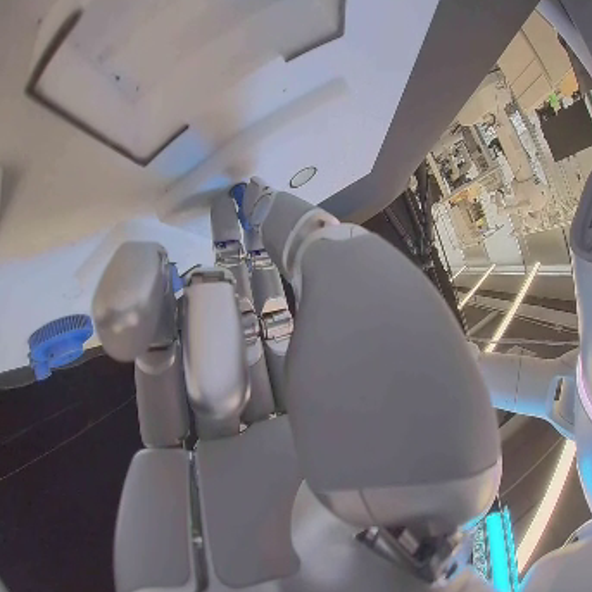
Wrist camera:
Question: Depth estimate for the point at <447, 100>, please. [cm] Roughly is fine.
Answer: around 17 centimetres

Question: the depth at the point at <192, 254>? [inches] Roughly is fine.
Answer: around 7 inches

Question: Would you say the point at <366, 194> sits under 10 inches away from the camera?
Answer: nope

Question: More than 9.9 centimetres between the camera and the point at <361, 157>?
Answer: yep

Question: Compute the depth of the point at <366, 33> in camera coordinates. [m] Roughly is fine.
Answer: around 0.07 metres

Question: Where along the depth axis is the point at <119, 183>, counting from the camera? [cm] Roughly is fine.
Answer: around 8 centimetres

